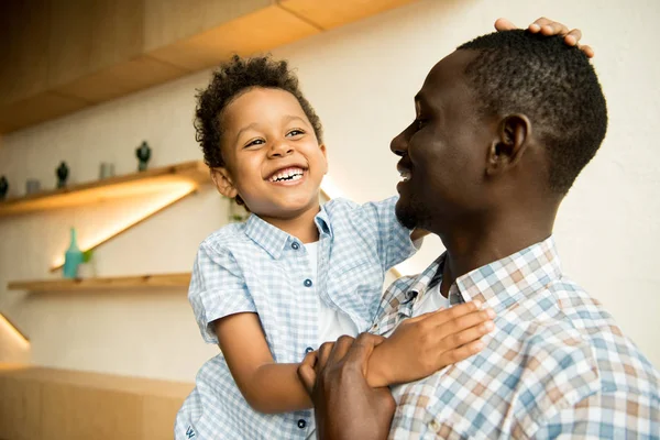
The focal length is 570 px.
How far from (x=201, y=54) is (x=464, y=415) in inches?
113

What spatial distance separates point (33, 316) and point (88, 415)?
148 cm

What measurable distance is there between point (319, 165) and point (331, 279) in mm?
315

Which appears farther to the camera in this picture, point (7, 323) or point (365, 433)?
point (7, 323)

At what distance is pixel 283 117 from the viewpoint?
1.40 meters

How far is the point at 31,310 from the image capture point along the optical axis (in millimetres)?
4648

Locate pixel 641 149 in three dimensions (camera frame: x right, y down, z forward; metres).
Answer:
(1.11, -0.25, 2.02)

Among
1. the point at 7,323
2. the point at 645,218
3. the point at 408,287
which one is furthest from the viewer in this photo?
the point at 7,323

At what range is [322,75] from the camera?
298 centimetres

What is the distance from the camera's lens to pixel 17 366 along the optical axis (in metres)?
4.61

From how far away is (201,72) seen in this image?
11.4ft

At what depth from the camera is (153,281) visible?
346 centimetres

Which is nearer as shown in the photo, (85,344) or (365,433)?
(365,433)

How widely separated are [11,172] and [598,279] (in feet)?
15.6

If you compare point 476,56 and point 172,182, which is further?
point 172,182

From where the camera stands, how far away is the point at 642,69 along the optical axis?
2031 mm

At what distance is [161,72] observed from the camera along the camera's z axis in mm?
3541

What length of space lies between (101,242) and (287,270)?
322 cm

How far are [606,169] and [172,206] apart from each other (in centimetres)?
258

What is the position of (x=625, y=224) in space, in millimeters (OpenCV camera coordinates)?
(1061, 18, 2049)

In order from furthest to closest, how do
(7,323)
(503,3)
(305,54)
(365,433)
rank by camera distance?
(7,323) > (305,54) > (503,3) > (365,433)

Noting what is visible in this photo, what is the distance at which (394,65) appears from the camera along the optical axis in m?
2.70

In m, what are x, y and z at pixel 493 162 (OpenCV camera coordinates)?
(0.26, -0.09, 0.89)
